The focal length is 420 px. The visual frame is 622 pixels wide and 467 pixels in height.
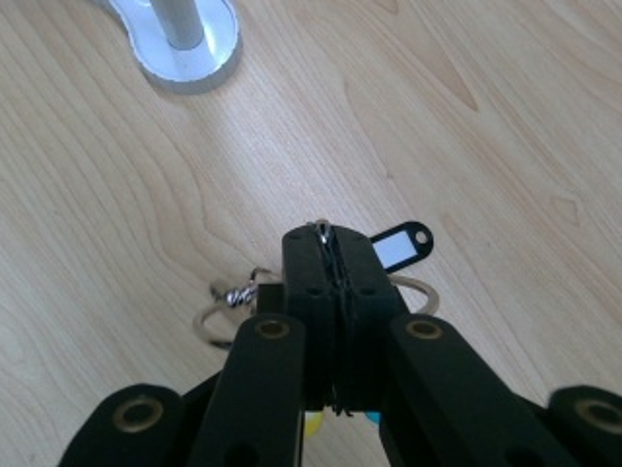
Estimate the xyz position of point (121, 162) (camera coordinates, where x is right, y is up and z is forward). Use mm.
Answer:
(-102, 38, 222)

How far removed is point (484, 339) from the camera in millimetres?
231

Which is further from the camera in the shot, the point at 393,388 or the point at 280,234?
the point at 280,234

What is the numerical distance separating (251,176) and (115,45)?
10.6 centimetres

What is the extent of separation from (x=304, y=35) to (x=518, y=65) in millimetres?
123

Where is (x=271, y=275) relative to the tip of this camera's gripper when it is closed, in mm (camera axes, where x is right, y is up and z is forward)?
(-23, -16, 110)

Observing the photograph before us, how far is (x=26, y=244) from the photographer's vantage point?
0.21 metres

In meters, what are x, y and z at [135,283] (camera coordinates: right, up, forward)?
(-0.093, -0.026, 0.216)

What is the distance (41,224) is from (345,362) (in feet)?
0.66

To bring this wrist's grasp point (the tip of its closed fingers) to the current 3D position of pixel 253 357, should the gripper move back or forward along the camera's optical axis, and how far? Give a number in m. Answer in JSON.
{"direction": "back", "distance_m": 0.048}

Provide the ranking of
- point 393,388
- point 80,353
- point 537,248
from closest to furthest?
point 393,388 → point 80,353 → point 537,248

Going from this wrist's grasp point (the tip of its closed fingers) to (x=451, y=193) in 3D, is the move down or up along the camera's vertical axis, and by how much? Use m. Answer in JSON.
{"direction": "up", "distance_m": 0.028}

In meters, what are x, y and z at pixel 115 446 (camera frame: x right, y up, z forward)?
(-0.023, -0.026, 0.049)

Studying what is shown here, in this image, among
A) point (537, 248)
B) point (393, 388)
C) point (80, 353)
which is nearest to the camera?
point (393, 388)

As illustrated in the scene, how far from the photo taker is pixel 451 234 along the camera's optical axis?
0.771 feet

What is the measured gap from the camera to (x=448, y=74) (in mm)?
243

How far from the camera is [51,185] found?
0.712 feet

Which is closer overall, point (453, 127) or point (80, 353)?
point (80, 353)

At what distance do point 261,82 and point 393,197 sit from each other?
97 mm

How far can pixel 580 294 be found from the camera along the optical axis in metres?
0.24

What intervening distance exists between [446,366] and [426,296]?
6.80 inches

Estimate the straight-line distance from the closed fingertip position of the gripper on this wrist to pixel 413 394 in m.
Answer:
0.06

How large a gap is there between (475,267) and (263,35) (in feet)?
0.57

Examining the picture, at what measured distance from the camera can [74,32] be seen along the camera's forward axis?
22.6 centimetres

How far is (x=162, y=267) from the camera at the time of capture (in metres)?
0.22

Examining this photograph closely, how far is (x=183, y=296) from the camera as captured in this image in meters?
0.22

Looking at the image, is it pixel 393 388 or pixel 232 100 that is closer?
pixel 393 388
